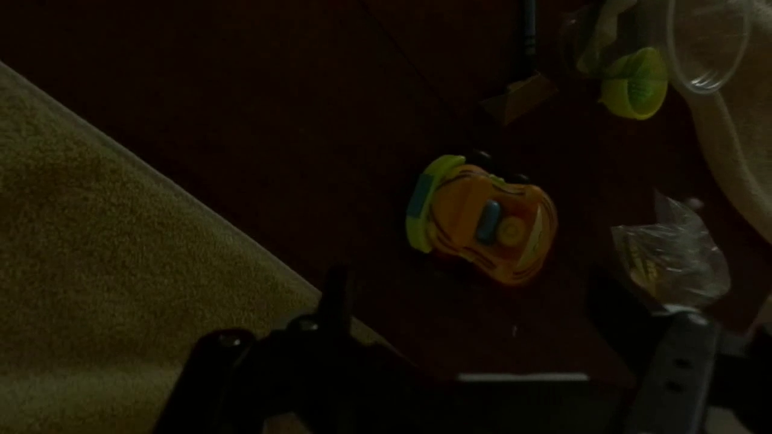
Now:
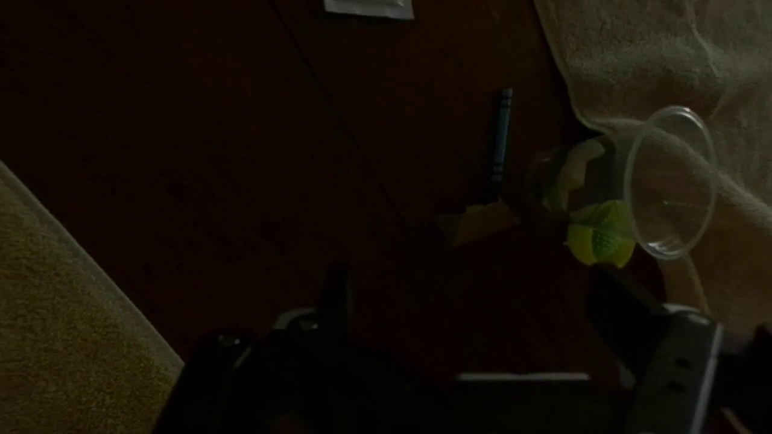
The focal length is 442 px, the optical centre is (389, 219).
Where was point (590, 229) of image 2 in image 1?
[624, 81]
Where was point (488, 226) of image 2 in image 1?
[531, 100]
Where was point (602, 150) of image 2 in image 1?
[633, 1]
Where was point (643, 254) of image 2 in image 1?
[676, 96]
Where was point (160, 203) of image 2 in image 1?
[244, 144]
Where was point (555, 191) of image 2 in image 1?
[588, 52]
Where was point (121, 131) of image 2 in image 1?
[194, 84]
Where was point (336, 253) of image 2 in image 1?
[400, 156]
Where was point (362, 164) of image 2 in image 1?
[407, 66]
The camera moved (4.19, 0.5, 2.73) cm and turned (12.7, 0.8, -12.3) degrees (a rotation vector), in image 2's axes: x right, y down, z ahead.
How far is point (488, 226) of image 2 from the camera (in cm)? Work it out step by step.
In image 1: (531, 100)
Lens distortion: small
Corrected for the turn = (531, 100) rotated by (-12.7, -0.8, 12.3) degrees = (532, 231)
Parallax in x = 532 - 488 = 44 px
Pixels from centre = 532 - 389 = 143 px
Depth = (focal length × move right - pixels from centre × move ahead) / parallax = (442 × 4.19 - 143 × 2.73) / 44 = (1851.98 - 390.39) / 44 = 1461.59 / 44 = 33.2 cm
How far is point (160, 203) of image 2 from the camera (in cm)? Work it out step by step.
In image 1: (244, 144)
Lens distortion: small
Corrected for the turn = (244, 144) rotated by (-12.7, -0.8, 12.3) degrees = (249, 213)
Parallax in x = 249 - 160 = 89 px
Pixels from centre = 249 - 389 = -140 px
Depth = (focal length × move right - pixels from centre × move ahead) / parallax = (442 × 4.19 - (-140) × 2.73) / 89 = (1851.98 - (-382.2)) / 89 = 2234.18 / 89 = 25.1 cm
